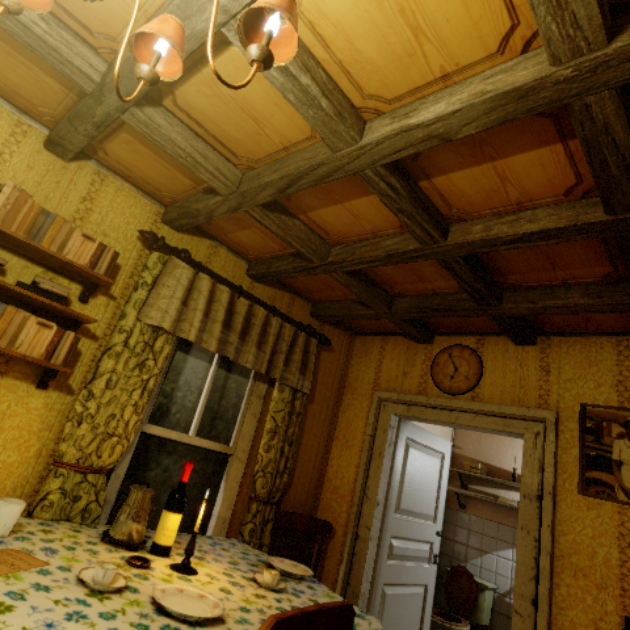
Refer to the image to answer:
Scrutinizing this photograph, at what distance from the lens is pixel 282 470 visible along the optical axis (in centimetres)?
354

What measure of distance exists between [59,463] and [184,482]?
0.71 meters

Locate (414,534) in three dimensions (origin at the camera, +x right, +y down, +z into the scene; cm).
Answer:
(91, 203, 413)

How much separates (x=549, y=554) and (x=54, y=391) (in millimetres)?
3217

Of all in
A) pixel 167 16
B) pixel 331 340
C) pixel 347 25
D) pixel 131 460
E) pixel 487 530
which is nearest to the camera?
pixel 167 16

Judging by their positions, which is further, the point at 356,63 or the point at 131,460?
the point at 131,460

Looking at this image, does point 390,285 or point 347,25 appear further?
point 390,285

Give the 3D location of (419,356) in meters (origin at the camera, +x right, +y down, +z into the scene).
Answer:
(0.96, 0.37, 4.05)

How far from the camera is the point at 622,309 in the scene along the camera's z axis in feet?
8.42

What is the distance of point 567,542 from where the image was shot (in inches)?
113

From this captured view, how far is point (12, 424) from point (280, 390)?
1887mm

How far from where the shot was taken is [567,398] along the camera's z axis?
3.18 meters

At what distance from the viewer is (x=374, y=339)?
4.45 m

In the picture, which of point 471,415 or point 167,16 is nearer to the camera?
point 167,16

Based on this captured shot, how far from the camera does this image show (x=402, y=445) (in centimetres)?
403

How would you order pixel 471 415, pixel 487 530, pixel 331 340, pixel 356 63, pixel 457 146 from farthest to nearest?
1. pixel 487 530
2. pixel 331 340
3. pixel 471 415
4. pixel 457 146
5. pixel 356 63

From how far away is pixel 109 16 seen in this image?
1565mm

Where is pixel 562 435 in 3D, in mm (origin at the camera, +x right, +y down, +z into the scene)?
(1710, 823, 3112)

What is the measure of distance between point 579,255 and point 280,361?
7.04 ft

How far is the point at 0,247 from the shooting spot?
7.21 ft

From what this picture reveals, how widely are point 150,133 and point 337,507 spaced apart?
11.3ft

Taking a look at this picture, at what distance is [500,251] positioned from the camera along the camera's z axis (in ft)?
8.25

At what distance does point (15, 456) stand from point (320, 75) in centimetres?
248
